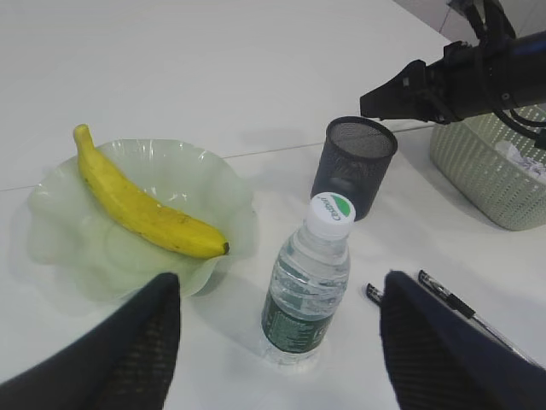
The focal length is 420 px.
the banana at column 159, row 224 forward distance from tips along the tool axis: 11.3 in.
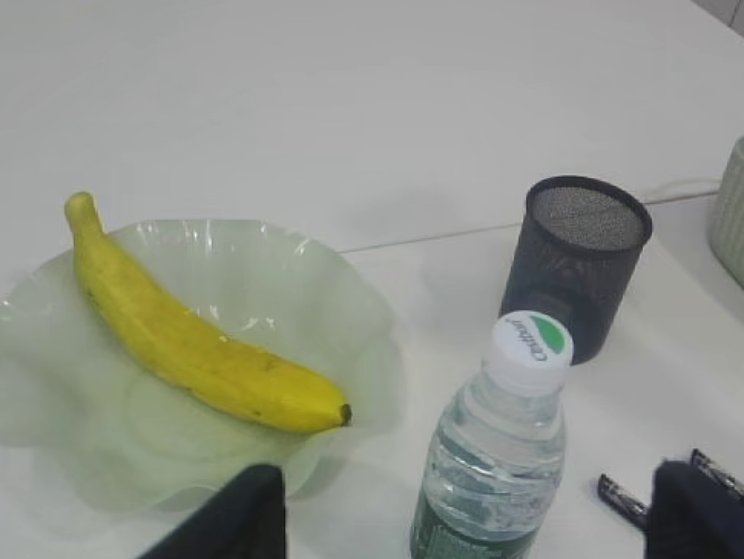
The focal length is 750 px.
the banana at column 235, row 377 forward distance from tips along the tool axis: 11.1 in.
